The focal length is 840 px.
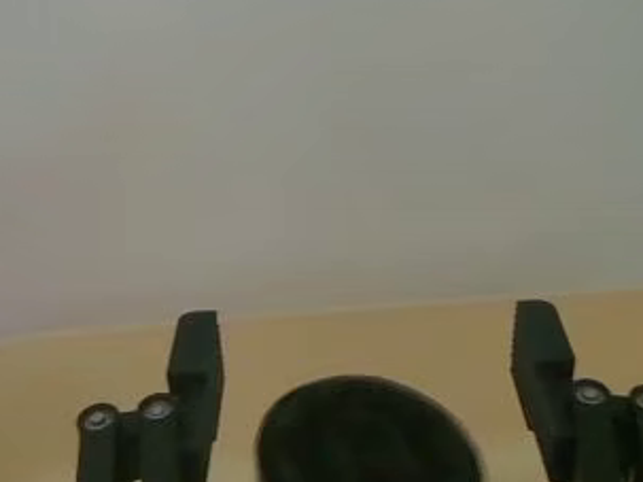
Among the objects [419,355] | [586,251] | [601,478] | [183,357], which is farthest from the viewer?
[586,251]

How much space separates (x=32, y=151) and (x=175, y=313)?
0.367 feet

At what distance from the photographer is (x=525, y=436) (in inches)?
14.62

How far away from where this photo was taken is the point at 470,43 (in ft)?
1.211

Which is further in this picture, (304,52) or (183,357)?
(304,52)

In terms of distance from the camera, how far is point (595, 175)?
40.9 centimetres

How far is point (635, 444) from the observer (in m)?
0.147

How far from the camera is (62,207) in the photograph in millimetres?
411

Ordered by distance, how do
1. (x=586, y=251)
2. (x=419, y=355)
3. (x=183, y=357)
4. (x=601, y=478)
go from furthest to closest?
(x=586, y=251), (x=419, y=355), (x=183, y=357), (x=601, y=478)

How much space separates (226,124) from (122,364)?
0.117m

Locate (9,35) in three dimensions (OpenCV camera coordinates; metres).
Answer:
(-0.138, -0.091, 0.363)

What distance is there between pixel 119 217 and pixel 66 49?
89 mm

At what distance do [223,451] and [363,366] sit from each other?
0.247 feet

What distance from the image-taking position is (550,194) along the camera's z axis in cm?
41.4

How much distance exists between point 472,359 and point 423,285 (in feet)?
0.293

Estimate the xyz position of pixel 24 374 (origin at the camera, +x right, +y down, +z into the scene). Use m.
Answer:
(-0.125, 0.056, 0.360)

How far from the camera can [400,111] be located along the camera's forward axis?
0.387 m

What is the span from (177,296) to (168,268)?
1.8 cm

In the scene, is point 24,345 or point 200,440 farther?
point 24,345

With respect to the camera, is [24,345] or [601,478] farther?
[24,345]

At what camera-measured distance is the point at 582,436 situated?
0.148 metres

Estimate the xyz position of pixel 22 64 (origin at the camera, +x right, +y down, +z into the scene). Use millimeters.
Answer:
(-135, -80, 371)

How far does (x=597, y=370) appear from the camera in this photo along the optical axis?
1.167 feet
